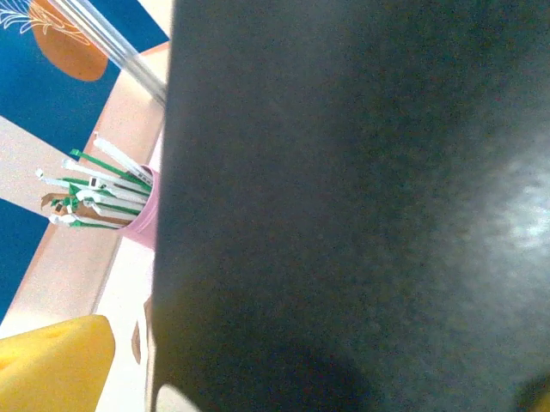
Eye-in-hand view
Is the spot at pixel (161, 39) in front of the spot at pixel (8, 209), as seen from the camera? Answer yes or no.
no
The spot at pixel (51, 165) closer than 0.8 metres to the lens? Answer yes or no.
yes
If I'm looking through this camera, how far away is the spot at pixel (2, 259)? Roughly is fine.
Looking through the camera, the spot at pixel (2, 259) is about 0.54 metres away.
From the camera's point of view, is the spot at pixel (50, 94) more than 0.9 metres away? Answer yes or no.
no
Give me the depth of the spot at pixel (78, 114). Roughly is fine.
The distance between the camera and the spot at pixel (78, 114) comes out to 0.67 metres.
